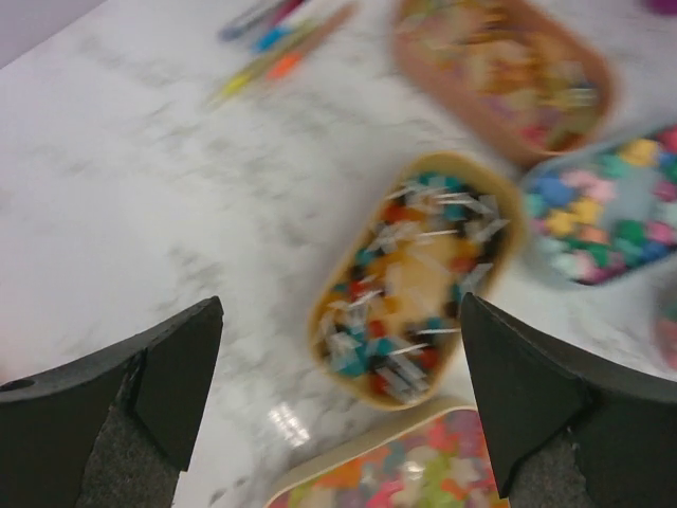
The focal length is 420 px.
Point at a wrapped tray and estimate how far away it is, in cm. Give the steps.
Pixel: (418, 274)
Endpoints: (350, 389), (477, 165)
Size in pixels = √((477 - 350)² + (389 - 165)²) = 257 px
Actual size ≈ 19.8 cm
Distance = focal length × actual size / size in pixels = 420 × 19.8 / 257 = 32.4 cm
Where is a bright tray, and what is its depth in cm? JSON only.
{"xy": [402, 471], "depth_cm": 31.5}
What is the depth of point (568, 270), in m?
0.318
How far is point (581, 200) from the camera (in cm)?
34.9
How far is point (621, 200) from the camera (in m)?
0.355
